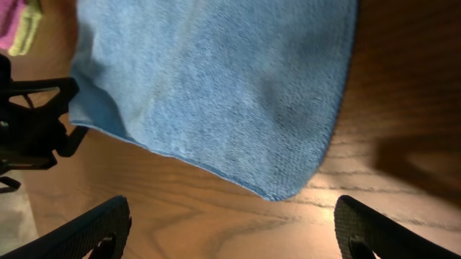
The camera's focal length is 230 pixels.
how far forward must the claw go to be level with the sky-blue cloth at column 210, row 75

That'd be 3.5 inches.

From the wrist camera, does the sky-blue cloth show up left or right of the gripper?

I'm going with left.

Tool frame: the sky-blue cloth's up/down offset from the tool axis?

1.5 inches up in the tool frame.

